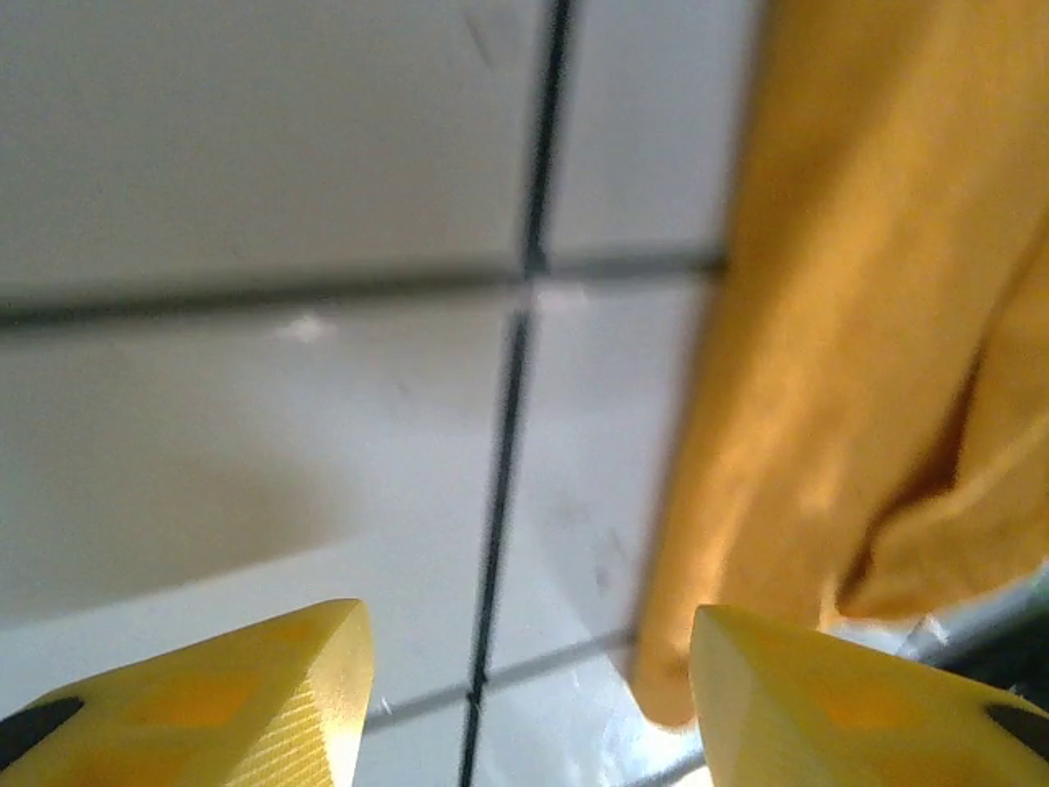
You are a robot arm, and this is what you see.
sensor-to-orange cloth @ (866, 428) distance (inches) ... 5.9
